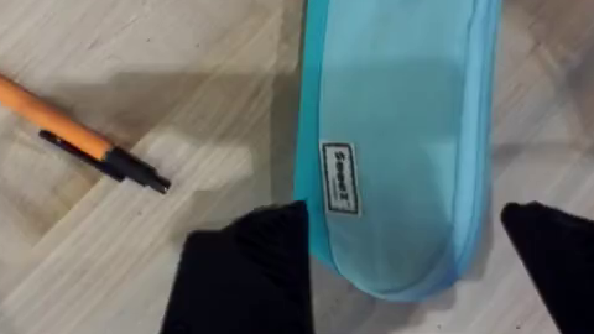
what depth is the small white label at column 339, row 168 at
Roughly 20.4 cm
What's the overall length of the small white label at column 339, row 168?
Roughly 3.2 cm
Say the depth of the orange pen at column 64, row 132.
Roughly 21.4 cm
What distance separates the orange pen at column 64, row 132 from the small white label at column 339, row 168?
Roughly 13.1 cm
